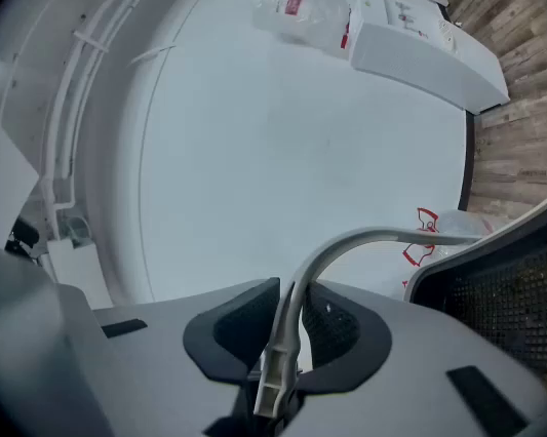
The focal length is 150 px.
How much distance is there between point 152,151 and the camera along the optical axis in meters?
0.843

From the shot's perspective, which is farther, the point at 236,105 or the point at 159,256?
the point at 159,256

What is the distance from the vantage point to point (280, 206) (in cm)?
71.0

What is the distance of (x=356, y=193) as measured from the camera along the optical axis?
61.8 centimetres

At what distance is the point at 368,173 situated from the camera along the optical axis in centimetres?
58.8

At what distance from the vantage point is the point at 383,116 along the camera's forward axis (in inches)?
20.34

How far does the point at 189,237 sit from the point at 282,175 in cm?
65.1

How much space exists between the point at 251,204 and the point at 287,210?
0.577ft

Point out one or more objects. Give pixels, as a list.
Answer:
- handle (341,246)

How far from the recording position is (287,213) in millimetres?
709

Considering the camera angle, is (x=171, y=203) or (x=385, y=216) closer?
(x=385, y=216)

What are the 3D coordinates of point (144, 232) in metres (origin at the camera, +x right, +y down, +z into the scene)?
(-0.957, 0.121, 0.987)

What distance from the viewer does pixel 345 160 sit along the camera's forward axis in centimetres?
60.2

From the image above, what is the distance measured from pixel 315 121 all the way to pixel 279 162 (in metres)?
0.250

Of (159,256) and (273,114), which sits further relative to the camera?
(159,256)

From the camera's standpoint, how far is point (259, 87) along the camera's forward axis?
62.0 centimetres

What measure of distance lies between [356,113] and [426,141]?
14.86 inches

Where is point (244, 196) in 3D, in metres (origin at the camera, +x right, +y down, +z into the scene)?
(-0.140, -0.105, 0.742)
